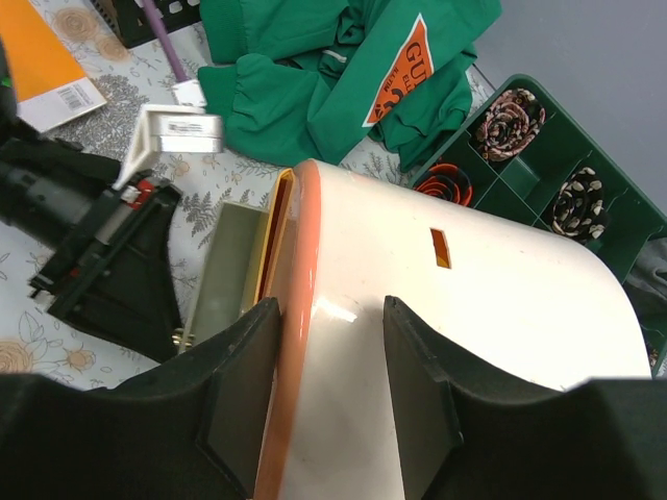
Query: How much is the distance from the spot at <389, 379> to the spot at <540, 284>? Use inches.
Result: Approx. 3.5 inches
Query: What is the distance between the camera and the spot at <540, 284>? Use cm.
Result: Approx. 17.9 centimeters
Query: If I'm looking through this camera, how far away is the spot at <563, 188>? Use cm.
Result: Approx. 43.9 centimeters
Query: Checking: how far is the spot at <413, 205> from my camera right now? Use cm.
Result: Approx. 18.2 centimeters
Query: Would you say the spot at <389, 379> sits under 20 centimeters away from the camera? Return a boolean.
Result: True
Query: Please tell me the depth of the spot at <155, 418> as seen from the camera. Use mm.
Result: Approx. 49 millimeters
